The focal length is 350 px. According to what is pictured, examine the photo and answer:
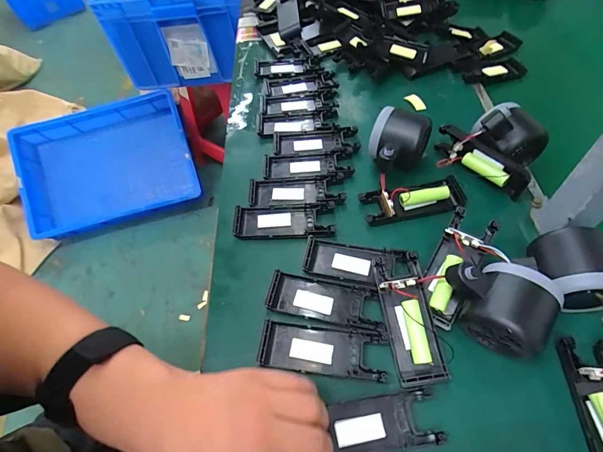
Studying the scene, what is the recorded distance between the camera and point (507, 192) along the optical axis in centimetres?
36.8

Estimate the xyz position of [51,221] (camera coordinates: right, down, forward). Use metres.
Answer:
(-0.887, -0.015, 1.245)

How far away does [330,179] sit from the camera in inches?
15.61

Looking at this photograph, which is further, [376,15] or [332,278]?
[376,15]

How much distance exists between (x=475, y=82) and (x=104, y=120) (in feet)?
4.129

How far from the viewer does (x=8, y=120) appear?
134.5 centimetres

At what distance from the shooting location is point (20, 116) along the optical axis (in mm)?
1376

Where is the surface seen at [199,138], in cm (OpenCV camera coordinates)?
(-39.2, -33.6, 135.5)

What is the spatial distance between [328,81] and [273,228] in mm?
263

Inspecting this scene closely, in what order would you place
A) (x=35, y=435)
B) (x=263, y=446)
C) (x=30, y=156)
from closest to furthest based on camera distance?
(x=263, y=446) < (x=35, y=435) < (x=30, y=156)

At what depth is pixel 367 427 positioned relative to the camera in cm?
26.2

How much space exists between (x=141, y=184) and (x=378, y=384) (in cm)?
130.1

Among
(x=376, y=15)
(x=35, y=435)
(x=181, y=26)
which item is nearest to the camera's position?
(x=35, y=435)

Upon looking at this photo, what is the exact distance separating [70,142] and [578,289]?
5.064 feet

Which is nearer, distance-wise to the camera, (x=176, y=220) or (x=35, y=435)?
(x=35, y=435)

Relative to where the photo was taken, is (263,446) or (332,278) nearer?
(263,446)

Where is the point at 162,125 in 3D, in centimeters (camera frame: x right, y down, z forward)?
(-52.1, -37.5, 131.3)

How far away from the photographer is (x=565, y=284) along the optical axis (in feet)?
0.865

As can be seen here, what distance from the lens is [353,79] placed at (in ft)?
1.712

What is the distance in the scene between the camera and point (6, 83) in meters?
1.727

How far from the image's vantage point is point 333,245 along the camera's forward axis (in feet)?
1.148

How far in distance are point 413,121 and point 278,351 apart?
0.267 metres

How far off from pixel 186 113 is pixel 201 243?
0.475 m
